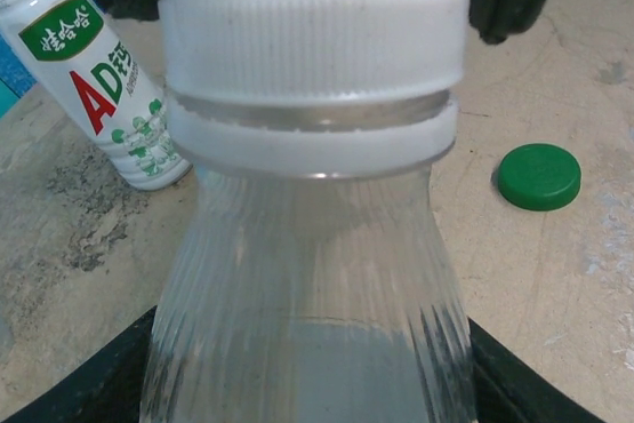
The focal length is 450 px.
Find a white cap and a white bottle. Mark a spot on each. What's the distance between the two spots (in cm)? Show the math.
White cap: pixel (295, 44), depth ~ 5.3 cm
White bottle: pixel (54, 29), depth ~ 25.7 cm
Gap across the image ~ 15.7 cm
Depth gap = 25.7 - 5.3 = 20.4 cm
Total distance = sqrt(gap across the image**2 + depth gap**2) = sqrt(15.7**2 + 20.4**2) = 25.7 cm
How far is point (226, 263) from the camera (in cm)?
6.7
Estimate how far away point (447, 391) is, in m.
0.066
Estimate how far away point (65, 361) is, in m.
0.274
